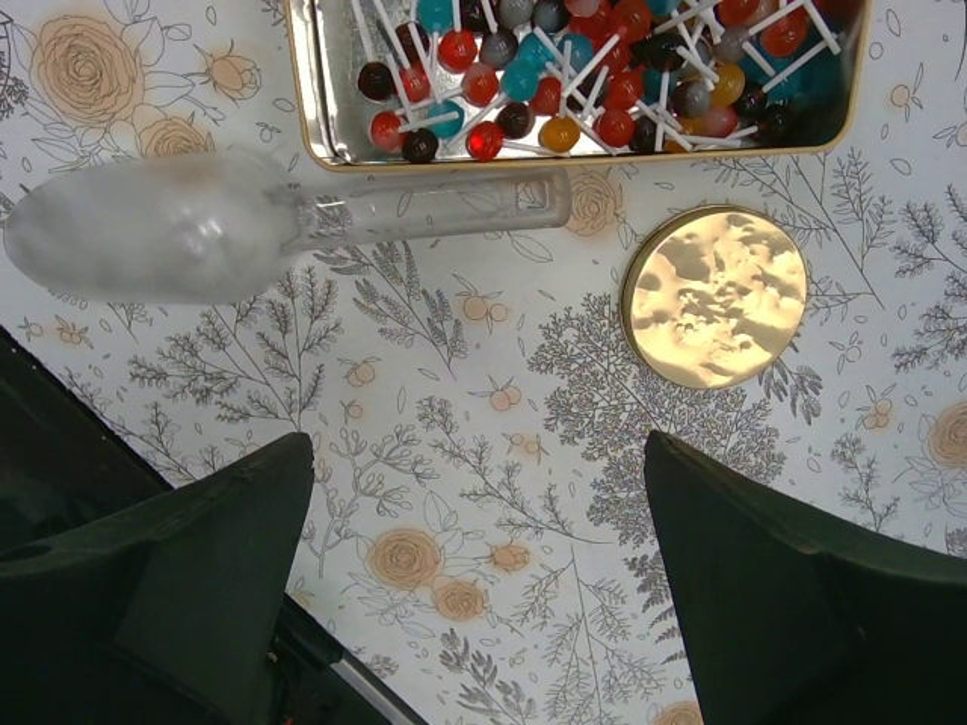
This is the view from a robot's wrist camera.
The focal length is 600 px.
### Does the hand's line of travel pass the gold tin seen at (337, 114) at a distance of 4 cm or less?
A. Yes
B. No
B

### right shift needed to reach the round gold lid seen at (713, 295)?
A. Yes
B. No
A

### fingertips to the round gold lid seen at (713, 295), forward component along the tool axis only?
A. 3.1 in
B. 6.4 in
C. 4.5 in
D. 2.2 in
C

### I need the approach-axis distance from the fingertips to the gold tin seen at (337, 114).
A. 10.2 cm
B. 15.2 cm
B

